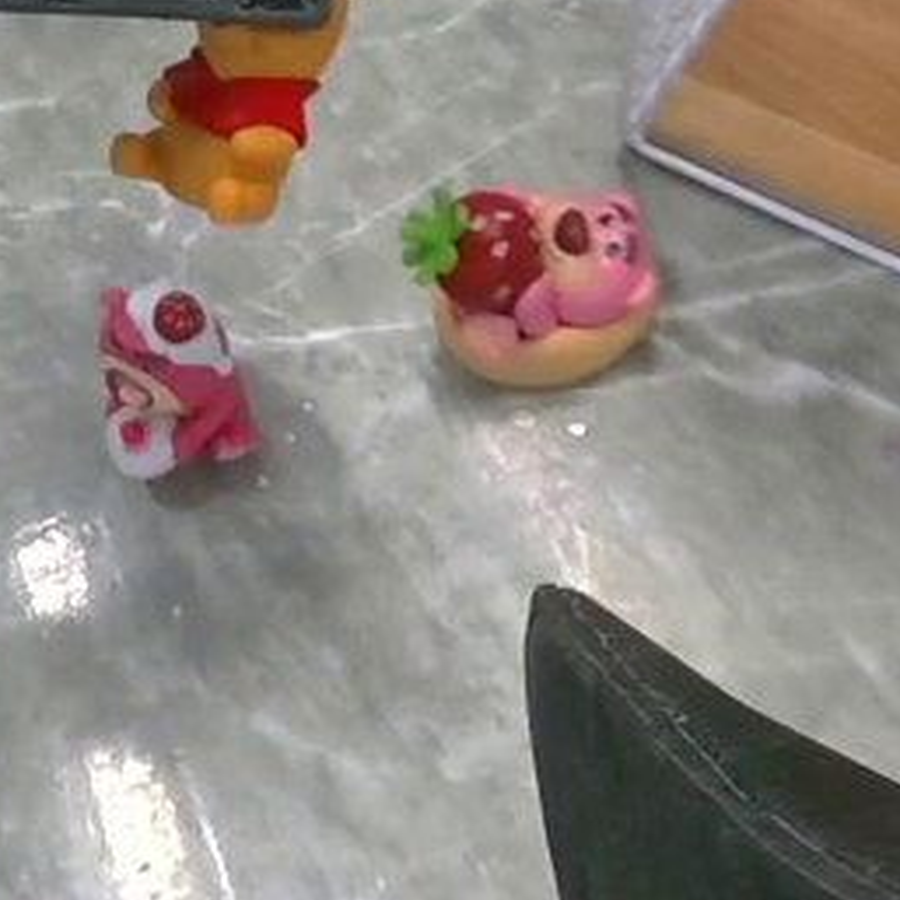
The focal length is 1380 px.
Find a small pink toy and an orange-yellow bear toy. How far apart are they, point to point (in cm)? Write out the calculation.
Small pink toy: pixel (176, 411), depth ~ 37.5 cm
Orange-yellow bear toy: pixel (222, 141), depth ~ 23.7 cm
Gap across the image ~ 4.6 cm
Depth gap = 37.5 - 23.7 = 13.8 cm
Total distance = sqrt(gap across the image**2 + depth gap**2) = sqrt(4.6**2 + 13.8**2) = 14.5 cm
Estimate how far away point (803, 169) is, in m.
0.383
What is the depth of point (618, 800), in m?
0.108
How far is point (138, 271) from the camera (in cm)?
43.2
